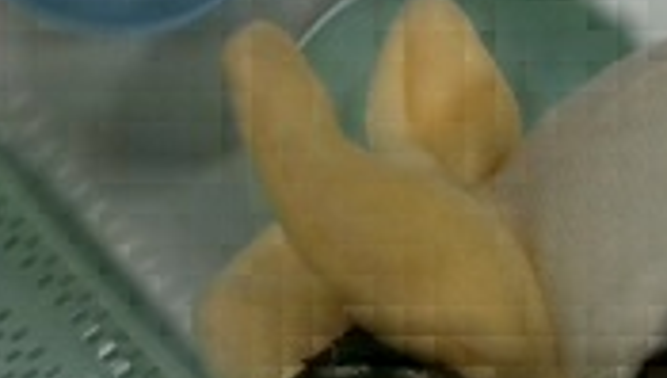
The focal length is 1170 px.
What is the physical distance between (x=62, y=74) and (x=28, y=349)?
0.09 m

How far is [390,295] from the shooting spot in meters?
0.15

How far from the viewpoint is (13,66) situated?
0.39 m

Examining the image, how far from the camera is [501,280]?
0.15 meters

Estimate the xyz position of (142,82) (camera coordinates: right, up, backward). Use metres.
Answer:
(-0.064, 0.036, -0.391)

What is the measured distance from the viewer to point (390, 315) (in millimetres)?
145

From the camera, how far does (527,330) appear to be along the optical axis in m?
0.14

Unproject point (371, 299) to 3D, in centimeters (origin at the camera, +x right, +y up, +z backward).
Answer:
(0.5, -1.4, -14.7)

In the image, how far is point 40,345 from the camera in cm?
35.3

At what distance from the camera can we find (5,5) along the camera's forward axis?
15.39 inches

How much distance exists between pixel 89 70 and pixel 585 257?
272 millimetres

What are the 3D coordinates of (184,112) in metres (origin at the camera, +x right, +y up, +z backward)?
(-0.050, 0.026, -0.391)

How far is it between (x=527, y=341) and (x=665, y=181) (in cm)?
2.8

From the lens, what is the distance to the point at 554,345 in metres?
0.15

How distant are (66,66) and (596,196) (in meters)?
0.27

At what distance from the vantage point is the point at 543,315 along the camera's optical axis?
0.15 m
